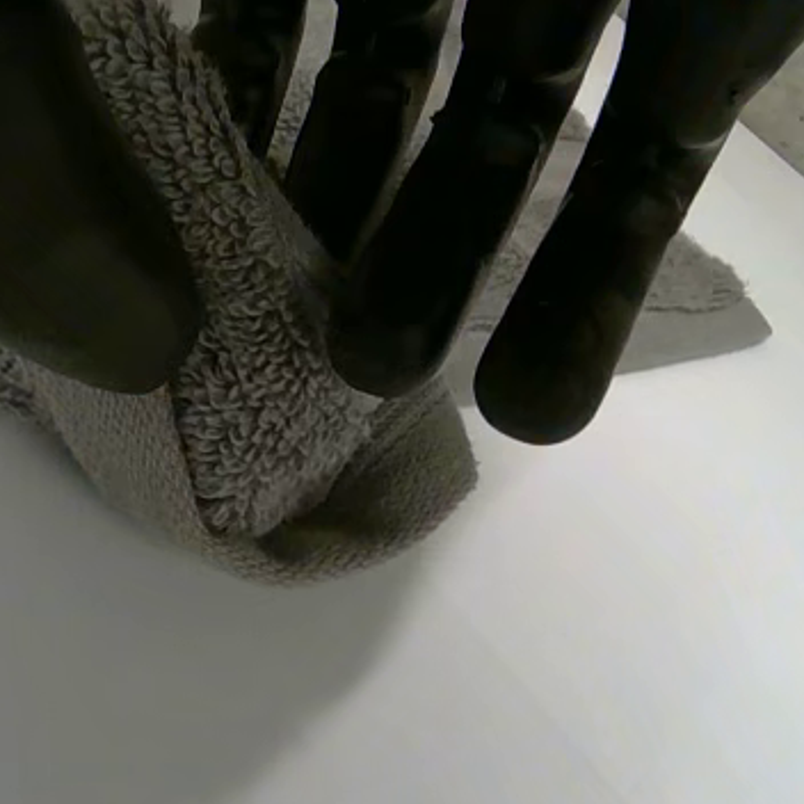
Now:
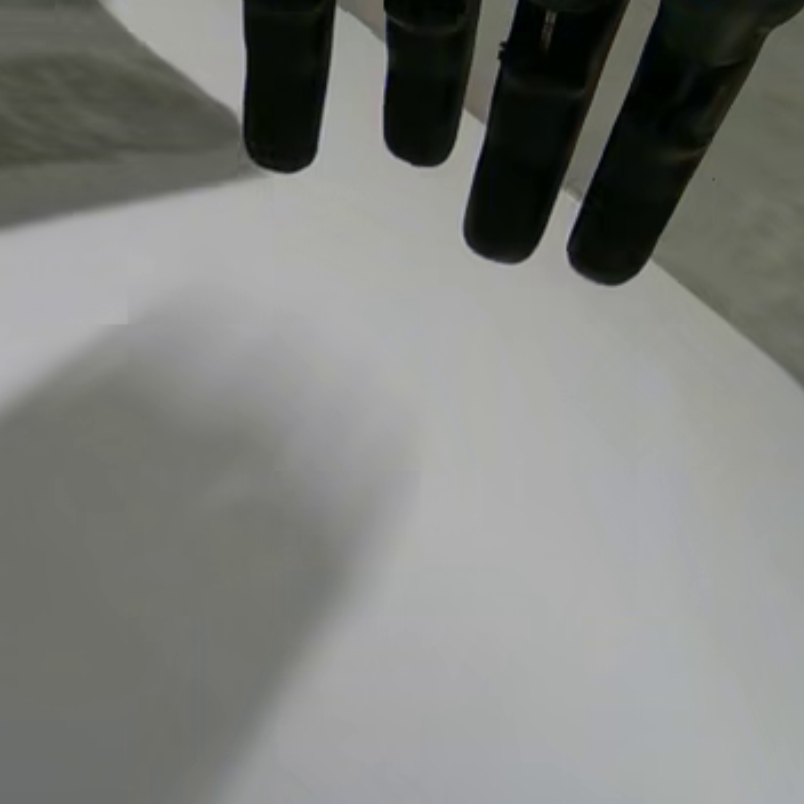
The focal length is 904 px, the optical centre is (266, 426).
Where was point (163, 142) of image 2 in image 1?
[667, 299]
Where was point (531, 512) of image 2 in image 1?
out of view
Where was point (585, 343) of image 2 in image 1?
out of view
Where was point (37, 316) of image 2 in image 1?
[589, 499]
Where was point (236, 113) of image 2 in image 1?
[724, 269]
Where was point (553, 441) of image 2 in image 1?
out of view
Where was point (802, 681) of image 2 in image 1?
out of view
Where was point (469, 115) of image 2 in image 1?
out of view
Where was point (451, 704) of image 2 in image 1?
out of view
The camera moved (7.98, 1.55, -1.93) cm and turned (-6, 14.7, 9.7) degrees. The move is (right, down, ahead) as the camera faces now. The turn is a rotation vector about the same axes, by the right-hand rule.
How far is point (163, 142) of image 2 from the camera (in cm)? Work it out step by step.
Match in image 1: (667, 299)
Lens distortion: small
Without the rotation = (667, 299) rotated by (6, -14.7, -9.7) degrees = (387, 169)
Disparity in x = 387 - 163 = 224 px
Pixels from centre = 387 - 266 = 121 px
Depth = (focal length × move right - pixels from centre × move ahead) / disparity = (904 × 7.98 - 121 × (-1.93)) / 224 = (7213.92 - (-233.53)) / 224 = 7447.45 / 224 = 33.2 cm
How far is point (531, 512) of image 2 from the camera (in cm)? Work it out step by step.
Match in image 1: out of view, so can't triangulate
Depth by eye ≈ 30.8 cm
